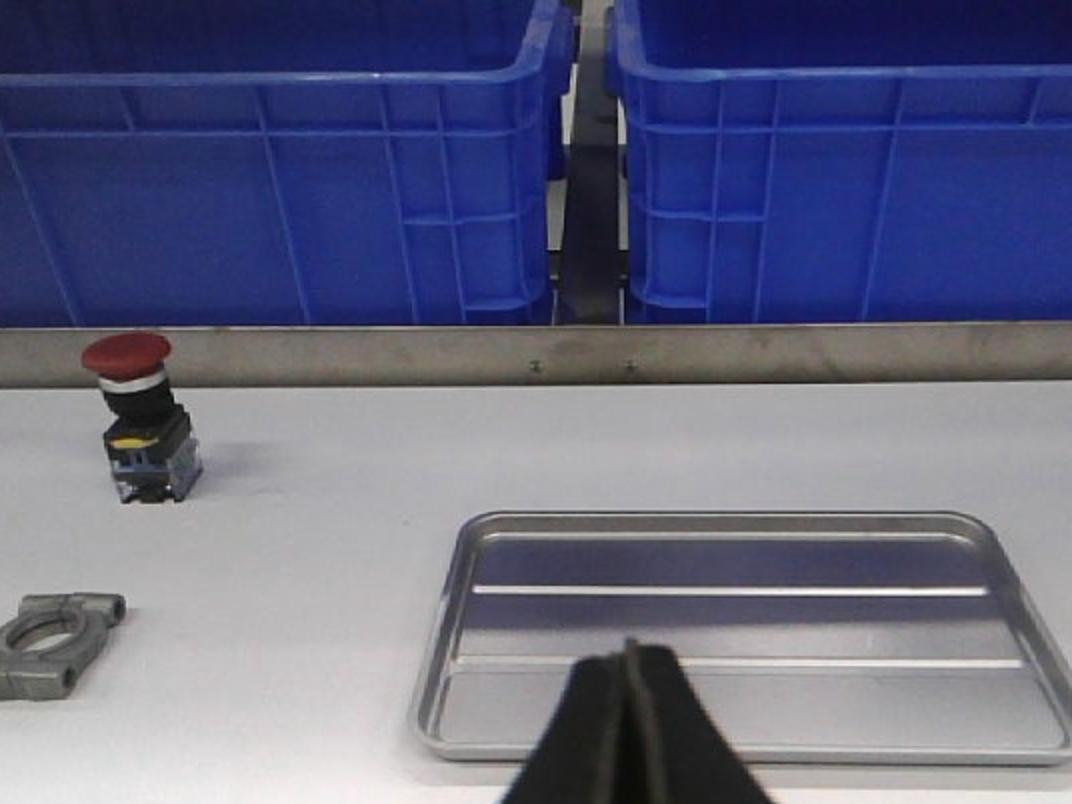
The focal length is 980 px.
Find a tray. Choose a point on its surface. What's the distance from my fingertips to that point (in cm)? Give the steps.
Where the fingertips would meet: pixel (633, 727), depth ≈ 11.7 cm
Tray: pixel (839, 639), depth ≈ 39.0 cm
Ahead = object depth - fingertip depth = 39.0 - 11.7 = 27.3 cm
Right of the fingertips ≈ 8.8 cm
Down from the fingertips ≈ 4.0 cm
Total distance = √(ahead² + right² + down²) = √(27.3² + 8.8² + 4.0²) = 29.0 cm
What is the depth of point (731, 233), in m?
0.56
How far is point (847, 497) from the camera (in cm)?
48.5
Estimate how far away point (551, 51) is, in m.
0.56
